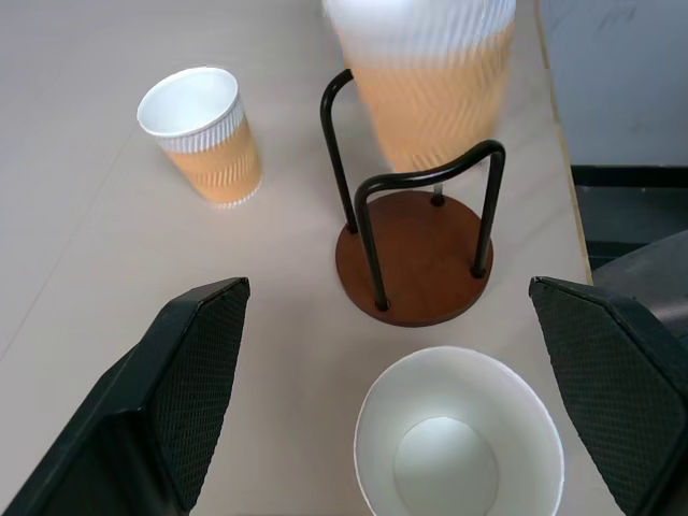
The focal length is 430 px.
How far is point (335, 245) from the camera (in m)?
0.309
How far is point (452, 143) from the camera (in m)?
0.197
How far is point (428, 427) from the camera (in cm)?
22.4
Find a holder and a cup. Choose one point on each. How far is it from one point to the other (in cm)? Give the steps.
Holder: pixel (435, 280), depth ≈ 27.3 cm
Cup: pixel (191, 112), depth ≈ 32.1 cm
Difference in the image plane ≈ 21.6 cm
Depth difference = 32.1 - 27.3 = 4.8 cm
Distance = sqrt(difference in the image plane^2 + depth difference^2) = sqrt(21.6^2 + 4.8^2) = 22.1 cm
